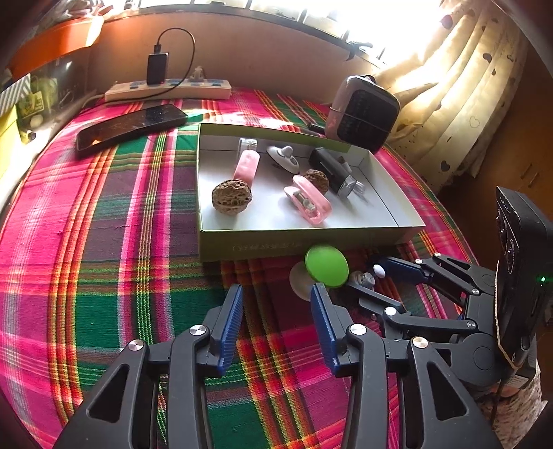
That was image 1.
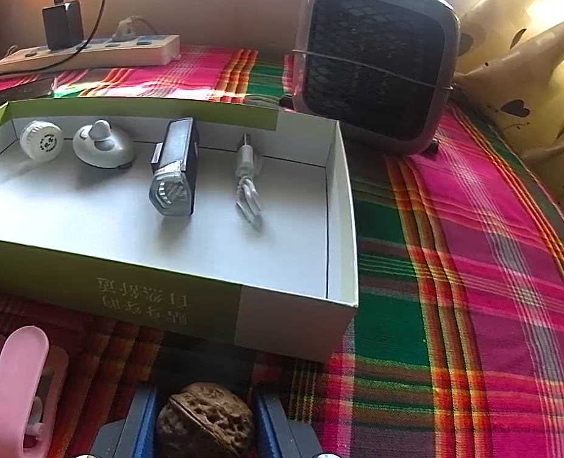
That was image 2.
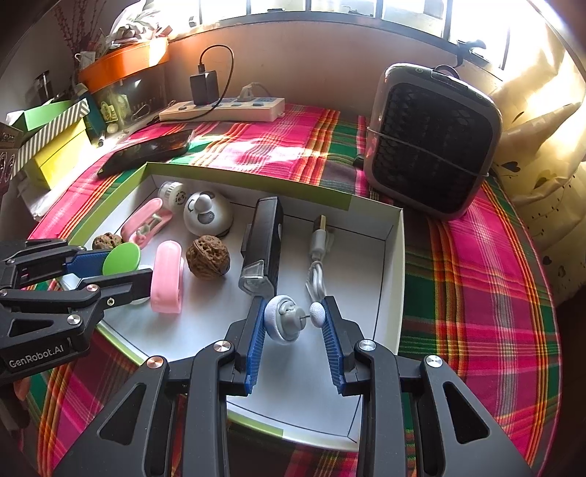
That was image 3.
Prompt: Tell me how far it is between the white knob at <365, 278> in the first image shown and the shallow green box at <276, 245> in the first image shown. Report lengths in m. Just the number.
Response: 0.073

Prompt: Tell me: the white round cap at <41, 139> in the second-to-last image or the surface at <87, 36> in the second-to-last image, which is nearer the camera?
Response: white round cap at <41, 139> in the second-to-last image

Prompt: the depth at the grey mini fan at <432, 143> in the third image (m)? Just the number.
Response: 0.141

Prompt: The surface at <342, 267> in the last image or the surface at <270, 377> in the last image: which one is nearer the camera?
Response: surface at <270, 377> in the last image

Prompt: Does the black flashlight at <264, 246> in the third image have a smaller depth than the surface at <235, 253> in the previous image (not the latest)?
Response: yes

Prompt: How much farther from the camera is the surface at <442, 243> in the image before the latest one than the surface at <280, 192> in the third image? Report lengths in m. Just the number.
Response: 0.046

